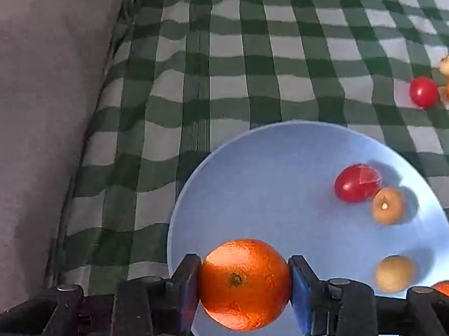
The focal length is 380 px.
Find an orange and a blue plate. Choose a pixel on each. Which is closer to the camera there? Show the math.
Orange: at (244, 281), depth ≈ 12.8 cm
Blue plate: at (267, 185), depth ≈ 26.3 cm
Depths: 12.8 < 26.3
Closer: orange
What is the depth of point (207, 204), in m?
0.243
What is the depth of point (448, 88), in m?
0.336
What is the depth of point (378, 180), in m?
0.255
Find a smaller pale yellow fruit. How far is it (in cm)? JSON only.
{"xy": [394, 272], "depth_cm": 22.1}
